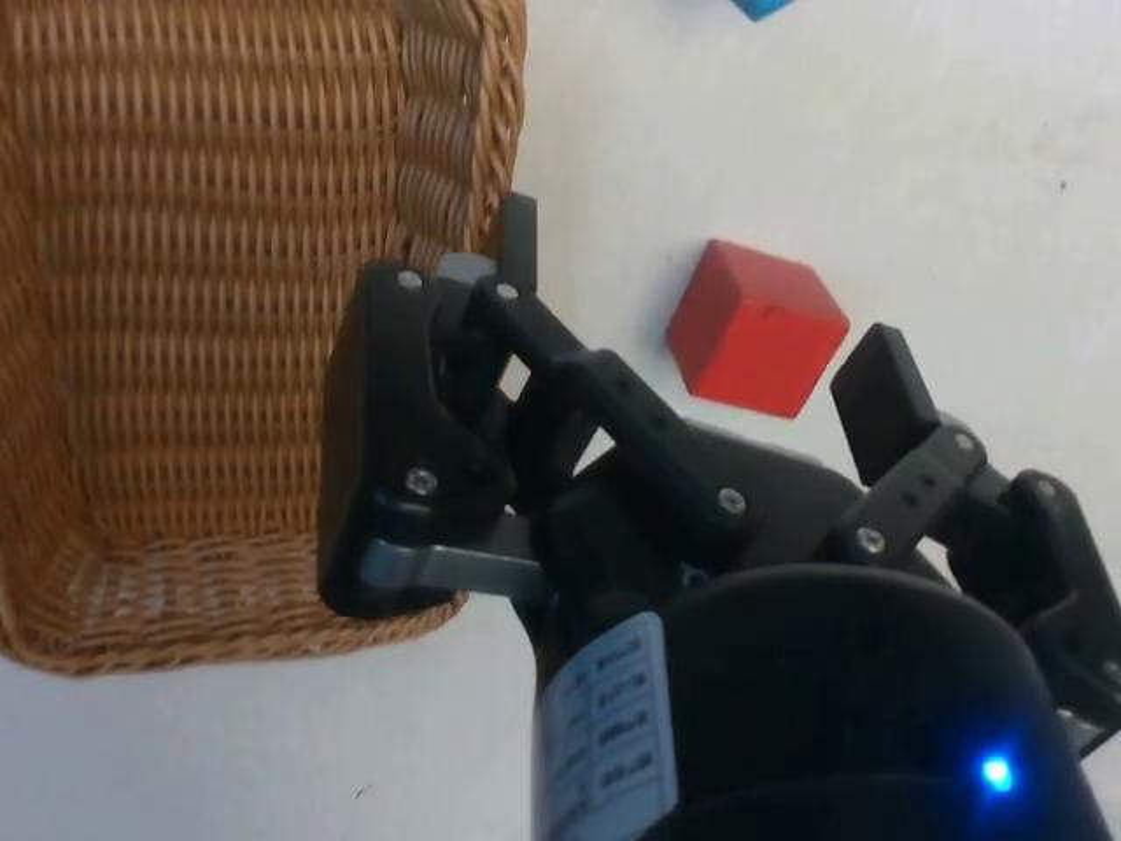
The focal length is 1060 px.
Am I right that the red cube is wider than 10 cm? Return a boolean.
false

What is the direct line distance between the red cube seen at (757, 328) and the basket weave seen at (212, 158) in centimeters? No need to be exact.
Roughly 21 cm.

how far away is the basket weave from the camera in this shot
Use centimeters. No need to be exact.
It's roughly 38 cm from the lens.

